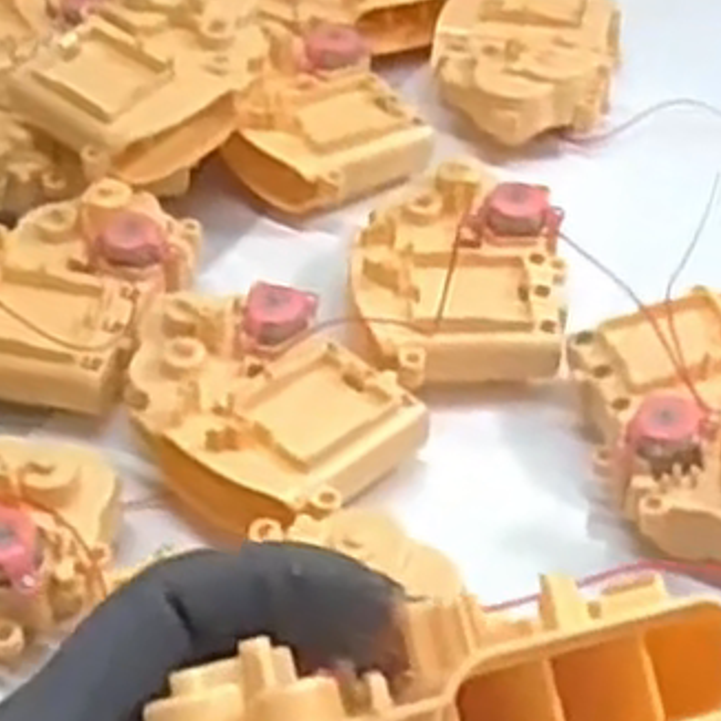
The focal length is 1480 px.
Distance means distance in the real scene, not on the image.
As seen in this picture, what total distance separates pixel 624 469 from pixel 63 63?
0.255m

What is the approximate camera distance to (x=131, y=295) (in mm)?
491

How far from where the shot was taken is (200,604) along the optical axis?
0.806 ft

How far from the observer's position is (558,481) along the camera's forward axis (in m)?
0.478

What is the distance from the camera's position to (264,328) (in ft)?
1.523

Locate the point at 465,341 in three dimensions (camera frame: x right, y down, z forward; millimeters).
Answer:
(34, -6, 472)

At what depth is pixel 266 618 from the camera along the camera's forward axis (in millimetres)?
243

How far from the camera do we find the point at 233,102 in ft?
1.779

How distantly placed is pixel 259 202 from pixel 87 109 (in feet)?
0.248

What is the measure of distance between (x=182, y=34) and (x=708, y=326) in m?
0.225

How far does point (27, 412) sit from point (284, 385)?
9.4cm

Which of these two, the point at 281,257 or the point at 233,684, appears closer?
the point at 233,684

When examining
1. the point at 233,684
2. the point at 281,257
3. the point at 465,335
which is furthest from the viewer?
the point at 281,257

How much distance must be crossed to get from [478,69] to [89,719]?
393mm

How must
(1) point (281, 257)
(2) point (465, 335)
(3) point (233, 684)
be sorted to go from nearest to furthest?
(3) point (233, 684)
(2) point (465, 335)
(1) point (281, 257)

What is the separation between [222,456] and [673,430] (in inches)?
5.11

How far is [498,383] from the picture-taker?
19.23 inches

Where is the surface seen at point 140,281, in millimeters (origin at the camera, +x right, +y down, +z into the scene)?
(-73, -26, 496)

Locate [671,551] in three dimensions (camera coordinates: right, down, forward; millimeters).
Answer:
(89, 55, 417)

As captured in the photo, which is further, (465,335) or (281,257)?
(281,257)

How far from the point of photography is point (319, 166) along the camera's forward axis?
21.47 inches

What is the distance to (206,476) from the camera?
1.401 feet
